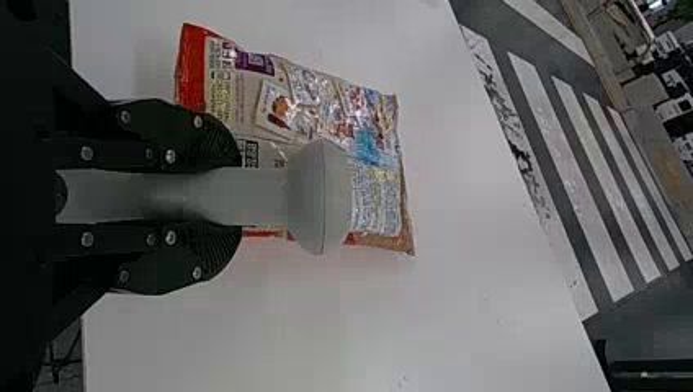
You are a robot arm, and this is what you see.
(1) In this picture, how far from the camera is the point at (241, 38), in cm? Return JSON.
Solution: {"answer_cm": 34.5}
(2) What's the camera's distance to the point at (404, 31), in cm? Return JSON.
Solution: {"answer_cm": 54.8}
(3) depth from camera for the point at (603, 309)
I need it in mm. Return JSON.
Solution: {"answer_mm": 2412}
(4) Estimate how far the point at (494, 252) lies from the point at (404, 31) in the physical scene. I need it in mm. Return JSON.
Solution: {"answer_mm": 355}
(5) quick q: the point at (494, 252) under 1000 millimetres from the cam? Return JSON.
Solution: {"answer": true}
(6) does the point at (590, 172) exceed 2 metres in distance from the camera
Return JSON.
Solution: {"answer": true}
